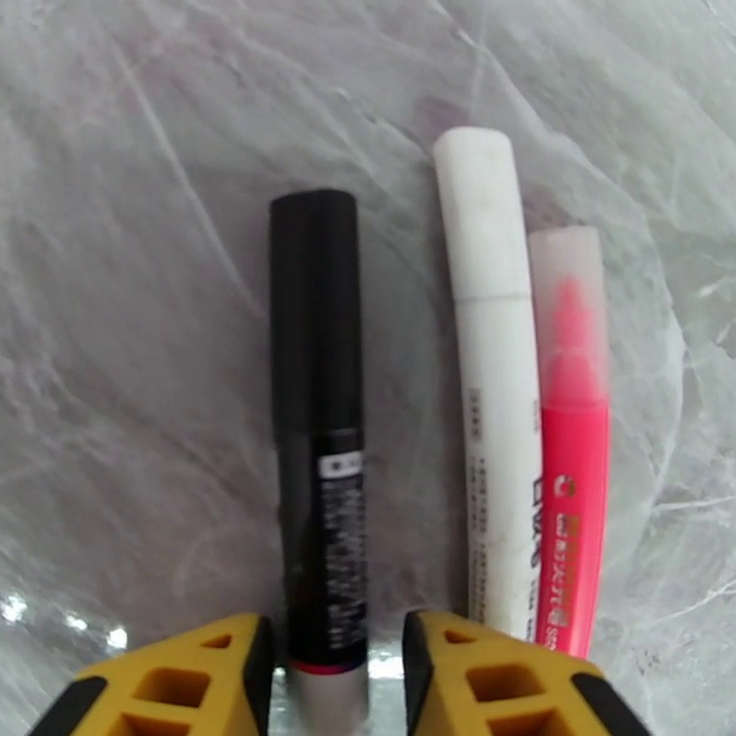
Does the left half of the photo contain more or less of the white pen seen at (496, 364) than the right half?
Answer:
less
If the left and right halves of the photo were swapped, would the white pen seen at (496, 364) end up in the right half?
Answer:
no
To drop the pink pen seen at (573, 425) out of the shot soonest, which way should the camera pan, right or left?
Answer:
left
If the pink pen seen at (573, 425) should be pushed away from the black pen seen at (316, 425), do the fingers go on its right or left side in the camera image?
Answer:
left
